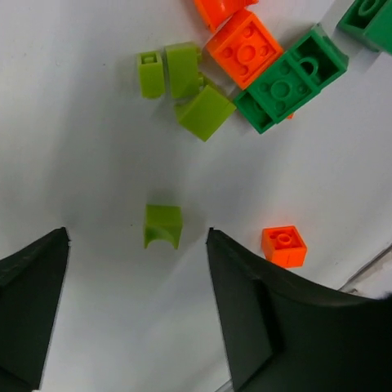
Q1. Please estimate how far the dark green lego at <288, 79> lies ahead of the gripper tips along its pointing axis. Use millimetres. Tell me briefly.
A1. 8 millimeters more.

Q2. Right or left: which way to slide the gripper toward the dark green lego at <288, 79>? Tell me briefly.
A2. Right for the dark green lego at <288, 79>.

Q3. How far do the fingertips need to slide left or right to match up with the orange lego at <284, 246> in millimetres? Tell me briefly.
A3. Close to 70 millimeters to the right.

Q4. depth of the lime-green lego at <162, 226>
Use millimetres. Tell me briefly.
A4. The depth is 143 millimeters.

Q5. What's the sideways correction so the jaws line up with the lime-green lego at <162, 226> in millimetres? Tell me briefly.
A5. I'd say 12 millimeters to the right.

